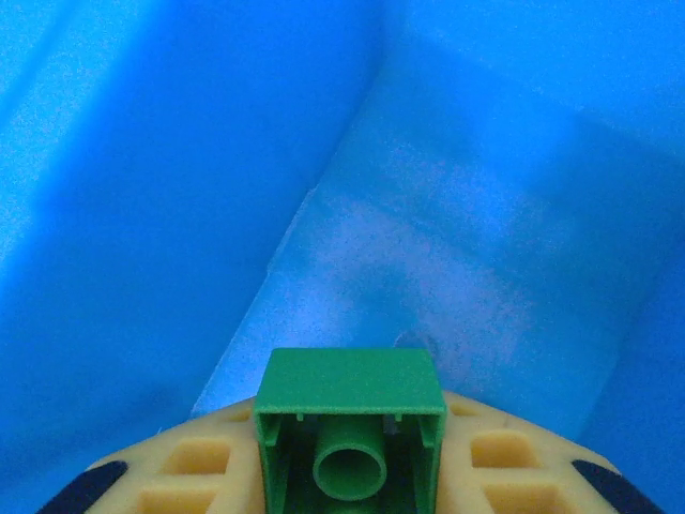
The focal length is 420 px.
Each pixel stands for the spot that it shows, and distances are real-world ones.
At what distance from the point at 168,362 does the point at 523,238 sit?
127 mm

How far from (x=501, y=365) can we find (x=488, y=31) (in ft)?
0.39

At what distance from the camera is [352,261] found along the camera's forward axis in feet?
0.52

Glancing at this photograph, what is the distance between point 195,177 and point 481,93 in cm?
12.2

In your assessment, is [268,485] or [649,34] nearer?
[268,485]

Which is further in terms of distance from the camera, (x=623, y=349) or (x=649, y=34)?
(x=623, y=349)

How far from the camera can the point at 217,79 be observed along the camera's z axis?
73mm

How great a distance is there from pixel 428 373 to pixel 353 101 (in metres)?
0.11

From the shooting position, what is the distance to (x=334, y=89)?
128 mm

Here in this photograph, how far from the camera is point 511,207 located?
6.13 inches

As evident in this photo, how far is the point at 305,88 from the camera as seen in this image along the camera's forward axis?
0.356 ft

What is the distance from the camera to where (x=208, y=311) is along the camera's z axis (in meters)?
0.12

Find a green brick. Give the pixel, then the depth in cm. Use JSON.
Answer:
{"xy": [350, 396], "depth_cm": 6.7}

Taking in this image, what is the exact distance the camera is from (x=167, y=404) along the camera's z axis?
5.07 inches

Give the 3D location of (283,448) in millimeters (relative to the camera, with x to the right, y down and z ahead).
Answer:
(-12, 37, 81)

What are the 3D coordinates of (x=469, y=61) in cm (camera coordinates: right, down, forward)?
(4.8, -7.5, 15.9)

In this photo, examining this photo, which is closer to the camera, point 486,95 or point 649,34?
point 649,34

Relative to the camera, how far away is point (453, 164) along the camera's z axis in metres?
0.16
